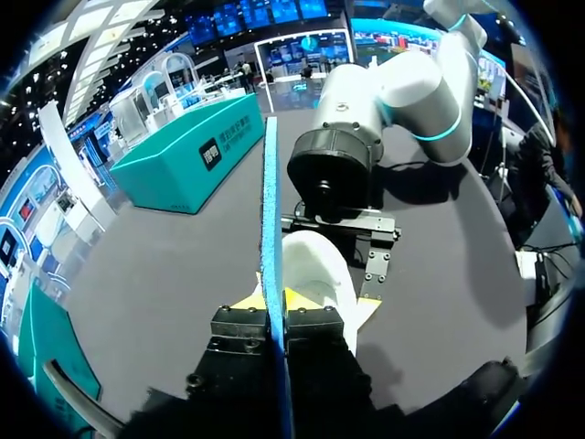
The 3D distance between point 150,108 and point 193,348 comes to 6.17 m.
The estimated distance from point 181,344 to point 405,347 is 0.26 m.
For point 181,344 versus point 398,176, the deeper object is point 398,176.
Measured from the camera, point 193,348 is 0.17 m away.
